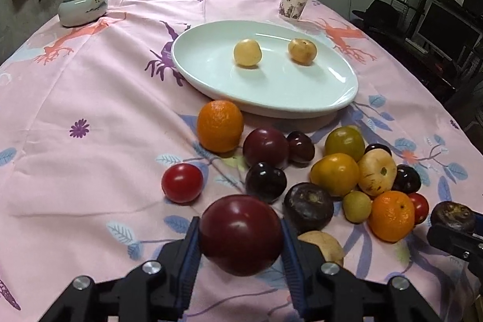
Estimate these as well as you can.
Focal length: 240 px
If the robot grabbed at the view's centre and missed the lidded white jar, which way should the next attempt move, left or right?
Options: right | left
left
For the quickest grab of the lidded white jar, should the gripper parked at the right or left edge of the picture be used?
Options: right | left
left
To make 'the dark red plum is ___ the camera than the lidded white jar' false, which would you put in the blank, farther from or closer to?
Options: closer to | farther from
farther from
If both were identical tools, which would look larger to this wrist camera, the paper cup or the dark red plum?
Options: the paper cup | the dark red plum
the dark red plum
